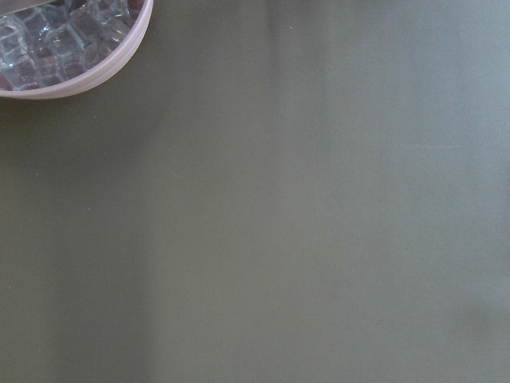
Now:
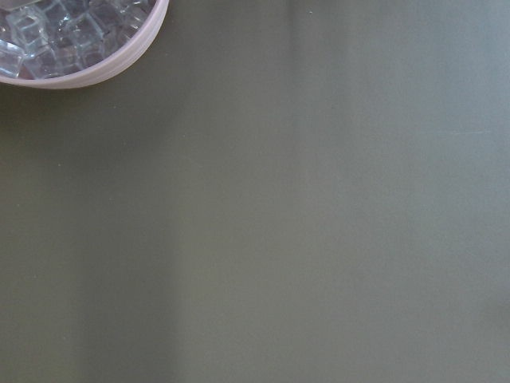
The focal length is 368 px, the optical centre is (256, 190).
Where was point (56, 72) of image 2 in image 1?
[35, 81]
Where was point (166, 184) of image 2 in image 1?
[146, 195]
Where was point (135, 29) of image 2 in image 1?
[117, 42]
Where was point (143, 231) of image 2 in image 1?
[122, 242]
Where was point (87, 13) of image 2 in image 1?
[68, 24]
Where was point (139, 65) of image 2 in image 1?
[120, 75]
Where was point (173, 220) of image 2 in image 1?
[152, 231]
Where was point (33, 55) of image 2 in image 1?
[11, 64]
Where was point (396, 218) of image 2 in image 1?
[371, 228]
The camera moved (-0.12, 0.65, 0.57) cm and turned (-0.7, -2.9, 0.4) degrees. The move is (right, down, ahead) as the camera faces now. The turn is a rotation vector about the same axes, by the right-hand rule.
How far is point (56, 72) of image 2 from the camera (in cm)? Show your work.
In image 1: (35, 81)
Lens distortion: small
With the camera's turn undone = (35, 81) rotated by (0.7, 2.9, -0.4) degrees = (58, 81)
Parallax in y = 81 − 72 = 9 px, too small to triangulate
Depth ≈ 30.8 cm
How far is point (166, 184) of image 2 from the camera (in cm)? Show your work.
In image 1: (146, 195)
Lens distortion: small
With the camera's turn undone = (146, 195) rotated by (0.7, 2.9, -0.4) degrees = (166, 191)
Parallax in y = 191 − 184 = 7 px, too small to triangulate
Depth ≈ 36.0 cm
